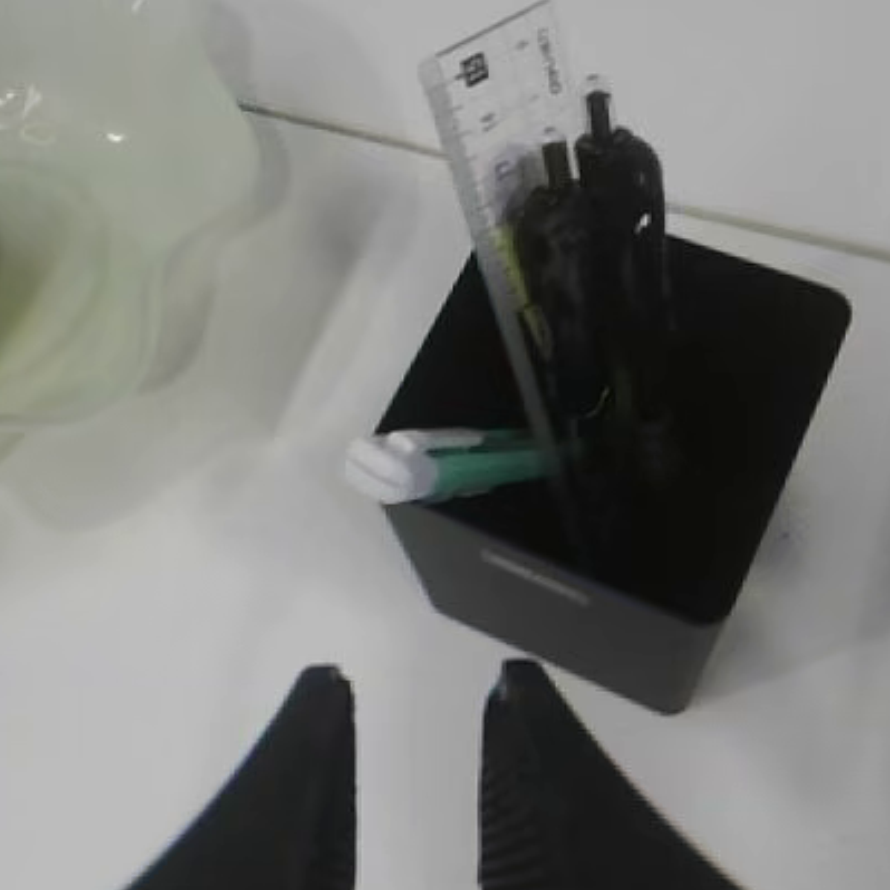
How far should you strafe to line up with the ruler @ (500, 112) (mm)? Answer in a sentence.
For the fingers to line up with the ruler @ (500, 112), the hand should shift 19 mm to the right.
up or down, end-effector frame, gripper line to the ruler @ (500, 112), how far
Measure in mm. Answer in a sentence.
Measured in the wrist cam image, the ruler @ (500, 112)'s vertical distance from the end effector's aim line is 49 mm up.
